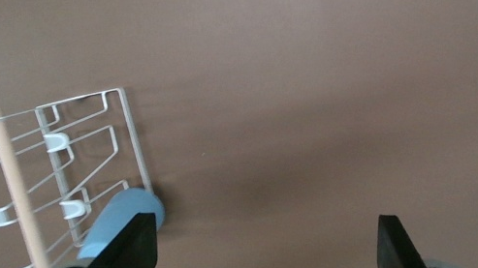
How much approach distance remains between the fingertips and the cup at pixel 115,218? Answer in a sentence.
Measured along the approach axis, the fingertips are short of the cup at pixel 115,218 by 30.3 cm.
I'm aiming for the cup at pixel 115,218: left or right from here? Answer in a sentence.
The side of the gripper that the cup at pixel 115,218 is on is the left.
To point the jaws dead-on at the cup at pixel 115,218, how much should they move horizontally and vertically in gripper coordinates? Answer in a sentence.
To center the cup at pixel 115,218 on the tool axis, the gripper moves 21.8 cm to the left and 14.3 cm down.
